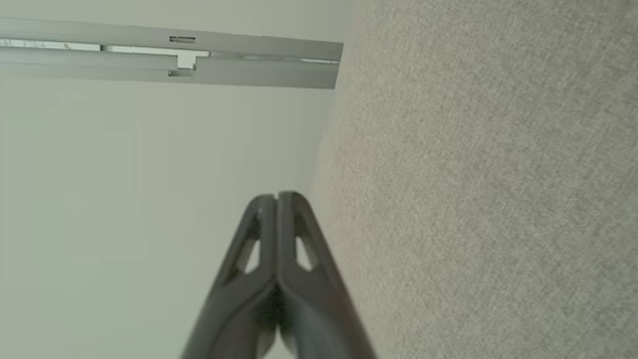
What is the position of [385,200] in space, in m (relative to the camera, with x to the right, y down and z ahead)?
(0.039, 0.013, 0.299)

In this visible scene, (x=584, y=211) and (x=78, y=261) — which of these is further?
(x=78, y=261)

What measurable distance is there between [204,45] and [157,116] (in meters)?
0.119

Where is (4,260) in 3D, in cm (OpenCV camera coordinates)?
(-49.6, 13.1, 73.2)

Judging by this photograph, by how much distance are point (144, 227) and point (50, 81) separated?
0.266 m

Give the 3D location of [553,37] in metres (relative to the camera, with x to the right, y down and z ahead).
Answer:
(0.082, -0.050, 0.182)

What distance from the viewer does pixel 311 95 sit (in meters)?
0.705

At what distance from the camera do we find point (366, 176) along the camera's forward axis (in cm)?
32.7

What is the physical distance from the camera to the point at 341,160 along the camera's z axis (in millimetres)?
378

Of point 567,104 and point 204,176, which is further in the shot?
point 204,176

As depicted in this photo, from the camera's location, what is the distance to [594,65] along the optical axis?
0.167 metres

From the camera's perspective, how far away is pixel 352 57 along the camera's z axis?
0.369m

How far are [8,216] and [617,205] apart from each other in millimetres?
767

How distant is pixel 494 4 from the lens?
212 millimetres

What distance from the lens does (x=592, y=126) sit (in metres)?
0.168

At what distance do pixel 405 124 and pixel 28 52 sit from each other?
522 mm

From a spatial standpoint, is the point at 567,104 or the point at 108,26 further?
the point at 108,26

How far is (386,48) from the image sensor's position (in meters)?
0.304

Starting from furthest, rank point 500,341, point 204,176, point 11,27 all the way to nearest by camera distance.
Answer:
point 204,176 → point 11,27 → point 500,341

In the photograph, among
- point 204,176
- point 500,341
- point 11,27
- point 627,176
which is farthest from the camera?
point 204,176

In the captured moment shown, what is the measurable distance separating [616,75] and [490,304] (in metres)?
0.100

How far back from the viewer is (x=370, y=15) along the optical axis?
335mm

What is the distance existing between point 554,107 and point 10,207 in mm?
738
